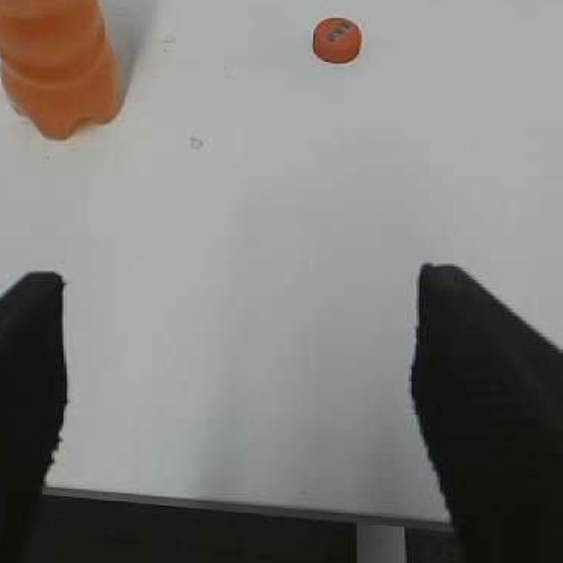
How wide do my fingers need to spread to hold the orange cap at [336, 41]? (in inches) 1.1 inches or so.
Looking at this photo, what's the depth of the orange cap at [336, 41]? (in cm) It's about 45.3 centimeters away.
